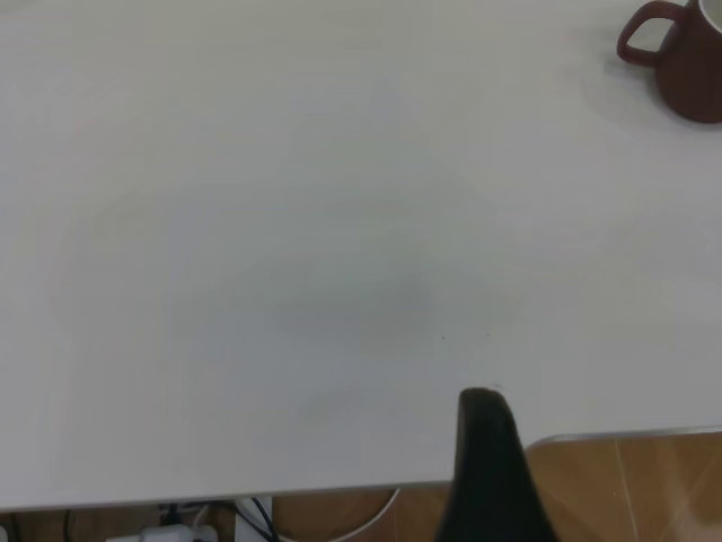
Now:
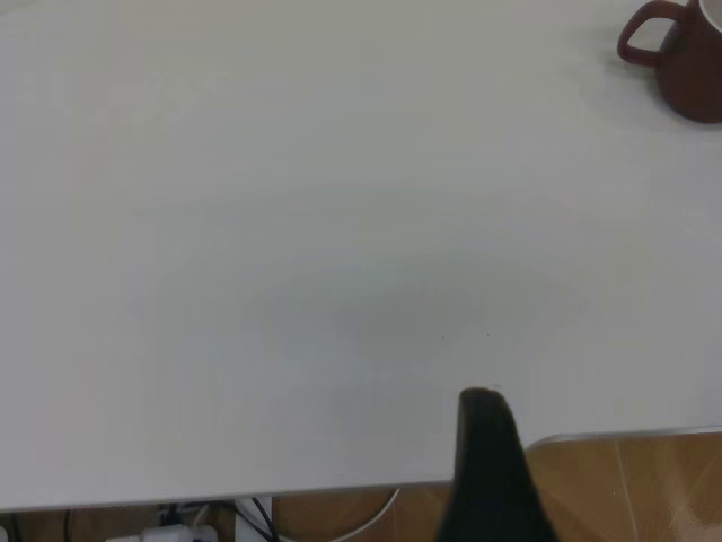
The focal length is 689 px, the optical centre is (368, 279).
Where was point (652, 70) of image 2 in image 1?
[651, 70]
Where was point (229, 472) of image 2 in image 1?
[228, 472]
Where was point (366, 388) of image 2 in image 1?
[365, 389]
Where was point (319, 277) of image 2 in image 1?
[319, 277]
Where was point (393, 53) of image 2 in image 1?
[392, 53]
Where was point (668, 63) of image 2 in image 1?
[667, 64]
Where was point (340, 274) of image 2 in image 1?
[339, 275]
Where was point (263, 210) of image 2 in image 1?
[262, 210]
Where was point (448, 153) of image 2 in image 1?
[447, 153]
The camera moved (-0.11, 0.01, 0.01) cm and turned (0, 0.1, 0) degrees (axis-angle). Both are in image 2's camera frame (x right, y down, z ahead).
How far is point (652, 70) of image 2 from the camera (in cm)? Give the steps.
In image 1: (651, 70)
Lens distortion: small
Corrected for the turn = (651, 70) rotated by (0, -0.1, 0) degrees = (650, 70)
Parallax in x = 650 - 652 = -2 px, too small to triangulate
Estimated depth ≈ 57.1 cm
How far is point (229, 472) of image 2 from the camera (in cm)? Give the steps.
In image 1: (228, 472)
Lens distortion: small
Corrected for the turn = (228, 472) rotated by (0, -0.1, 0) degrees = (227, 472)
Parallax in x = 227 - 229 = -2 px, too small to triangulate
Estimated depth ≈ 44.5 cm
